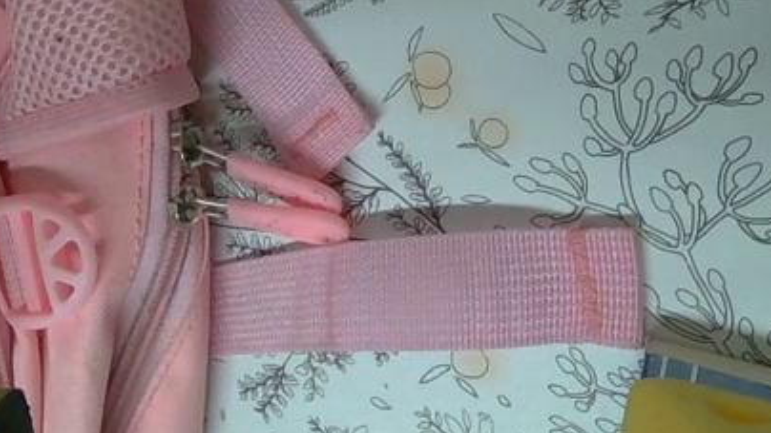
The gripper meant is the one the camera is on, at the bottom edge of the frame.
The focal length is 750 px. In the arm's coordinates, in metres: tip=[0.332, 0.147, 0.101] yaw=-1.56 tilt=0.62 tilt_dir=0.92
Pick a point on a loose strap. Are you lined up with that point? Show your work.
Loose strap: pixel (464, 288)
Where the gripper would land if lowered vertically: (508, 265)
Error right in the picture ≈ -0.010 m
Error up in the picture ≈ -0.007 m
Picture right, in the arm's axes = (cos(yaw), sin(yaw)) = (cos(-1.56), sin(-1.56)) = (0.011, -1.000)
Picture up, in the arm's axes = (-sin(yaw), cos(yaw)) = (1.000, 0.011)
Move = error right × picture right + error up × picture up = -0.010 × (0.011, -1.000) + (-0.007) × (1.000, 0.011) = (-0.007, 0.010) m
Goal = tip + move = (0.332, 0.147) + (-0.007, 0.010) = (0.325, 0.157) m
Length of the move = √((-0.007)² + 0.010²) = 0.012 m
Lined up (within 0.02 m)? 0.012 < 0.02, so yes
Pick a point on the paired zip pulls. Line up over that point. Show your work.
Paired zip pulls: pixel (281, 216)
Where the gripper would land if lowered vertically: (508, 265)
Error right in the picture ≈ -0.055 m
Error up in the picture ≈ 0.009 m
Picture right, in the arm's axes = (cos(yaw), sin(yaw)) = (cos(-1.56), sin(-1.56)) = (0.011, -1.000)
Picture up, in the arm's axes = (-sin(yaw), cos(yaw)) = (1.000, 0.011)
Move = error right × picture right + error up × picture up = -0.055 × (0.011, -1.000) + 0.009 × (1.000, 0.011) = (0.008, 0.055) m
Goal = tip + move = (0.332, 0.147) + (0.008, 0.055) = (0.340, 0.202) m
Length of the move = √(0.008² + 0.055²) = 0.056 m
Already lined up (within 0.02 m)? 0.056 ≥ 0.02, so no
